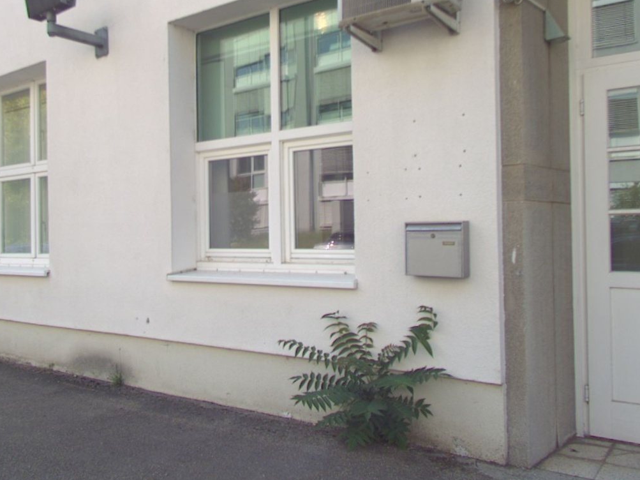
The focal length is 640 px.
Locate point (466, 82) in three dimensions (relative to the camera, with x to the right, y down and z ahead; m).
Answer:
(0.84, -0.90, 3.87)

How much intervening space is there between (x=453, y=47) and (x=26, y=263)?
5209 mm

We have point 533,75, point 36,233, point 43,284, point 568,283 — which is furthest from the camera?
point 36,233

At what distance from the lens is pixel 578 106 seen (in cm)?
444

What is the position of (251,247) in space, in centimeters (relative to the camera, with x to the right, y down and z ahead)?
(-58, 6, 523)

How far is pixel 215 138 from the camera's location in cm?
558

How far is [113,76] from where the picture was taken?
5.56 m

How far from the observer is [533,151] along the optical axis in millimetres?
3808

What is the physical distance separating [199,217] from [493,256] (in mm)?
2609

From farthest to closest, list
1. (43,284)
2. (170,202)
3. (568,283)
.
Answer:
(43,284) → (170,202) → (568,283)

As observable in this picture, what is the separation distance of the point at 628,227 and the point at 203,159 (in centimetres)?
323

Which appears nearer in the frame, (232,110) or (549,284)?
(549,284)

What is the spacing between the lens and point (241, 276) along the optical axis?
16.8 feet

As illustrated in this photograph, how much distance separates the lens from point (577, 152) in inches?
173

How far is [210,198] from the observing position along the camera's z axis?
5482 mm

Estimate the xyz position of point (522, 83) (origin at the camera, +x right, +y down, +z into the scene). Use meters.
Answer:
(1.13, -0.87, 3.81)

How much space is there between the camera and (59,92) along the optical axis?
5.99 meters

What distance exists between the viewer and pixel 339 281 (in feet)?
15.4

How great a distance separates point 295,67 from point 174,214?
1525 mm

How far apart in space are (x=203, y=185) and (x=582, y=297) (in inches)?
119

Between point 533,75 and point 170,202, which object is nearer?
point 533,75

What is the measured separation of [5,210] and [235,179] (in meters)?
3.25

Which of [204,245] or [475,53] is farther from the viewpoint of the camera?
[204,245]
